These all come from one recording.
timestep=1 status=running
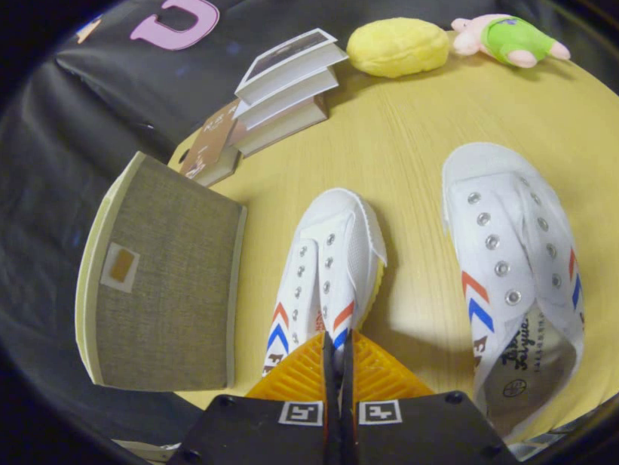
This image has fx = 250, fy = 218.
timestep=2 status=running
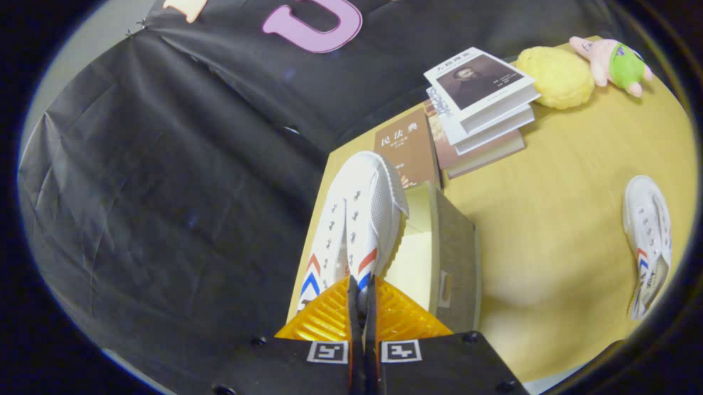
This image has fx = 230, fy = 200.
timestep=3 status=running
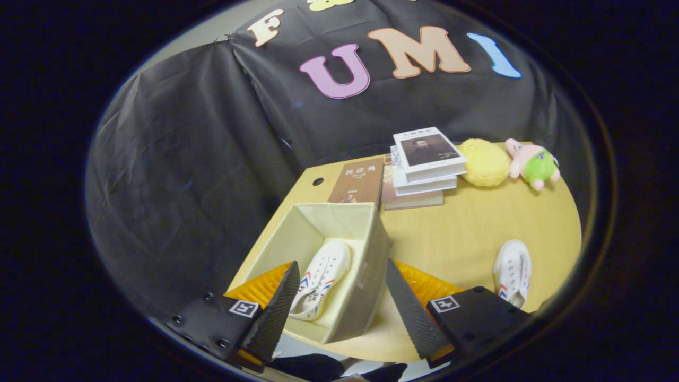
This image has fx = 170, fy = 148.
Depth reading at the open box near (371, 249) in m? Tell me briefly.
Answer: The camera is 0.248 m from the open box near (371, 249).
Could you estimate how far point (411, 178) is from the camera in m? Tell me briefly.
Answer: Maybe 0.408 m.
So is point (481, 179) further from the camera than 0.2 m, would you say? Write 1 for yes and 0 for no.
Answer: 1
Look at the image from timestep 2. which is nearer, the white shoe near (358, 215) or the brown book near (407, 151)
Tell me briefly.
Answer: Should be the white shoe.
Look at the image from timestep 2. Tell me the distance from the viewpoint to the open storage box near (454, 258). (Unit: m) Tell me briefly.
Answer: Its depth is about 0.224 m.
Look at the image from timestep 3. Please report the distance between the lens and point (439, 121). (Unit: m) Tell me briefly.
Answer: That's 0.627 m.
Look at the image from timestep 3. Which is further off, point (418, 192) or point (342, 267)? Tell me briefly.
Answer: Point (418, 192) is more distant.
